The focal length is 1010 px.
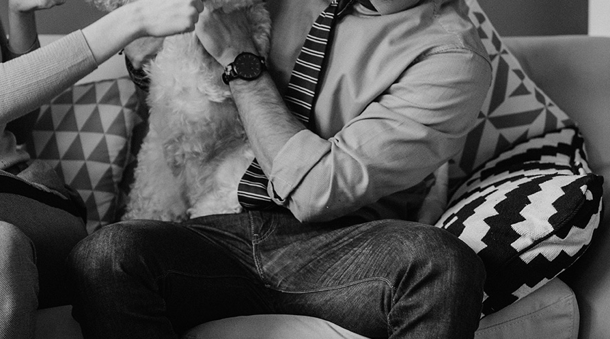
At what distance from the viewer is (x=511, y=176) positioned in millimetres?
1825

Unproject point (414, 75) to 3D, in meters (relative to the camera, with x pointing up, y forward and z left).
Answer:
(0.15, 1.66, -0.18)

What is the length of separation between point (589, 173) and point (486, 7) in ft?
3.64

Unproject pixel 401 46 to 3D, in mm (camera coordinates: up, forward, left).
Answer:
(203, 1691, -158)

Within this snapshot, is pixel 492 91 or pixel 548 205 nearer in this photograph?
pixel 548 205

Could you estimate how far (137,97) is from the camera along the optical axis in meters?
1.99

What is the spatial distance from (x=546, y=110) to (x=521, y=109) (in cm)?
5

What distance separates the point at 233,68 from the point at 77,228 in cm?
37

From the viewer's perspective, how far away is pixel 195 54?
68.8 inches

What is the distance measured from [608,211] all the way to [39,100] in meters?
0.96

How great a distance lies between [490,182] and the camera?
1845 millimetres

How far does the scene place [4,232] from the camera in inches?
53.2

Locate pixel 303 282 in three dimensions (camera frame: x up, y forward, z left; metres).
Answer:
(-0.17, 1.59, 0.00)

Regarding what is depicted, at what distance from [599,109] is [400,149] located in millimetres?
691

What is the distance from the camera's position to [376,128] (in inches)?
63.5

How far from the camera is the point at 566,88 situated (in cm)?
214

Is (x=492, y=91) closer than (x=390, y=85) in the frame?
No

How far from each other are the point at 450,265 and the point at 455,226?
26 centimetres

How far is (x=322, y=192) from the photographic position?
1.58 meters

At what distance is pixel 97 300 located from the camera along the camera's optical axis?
1.43m
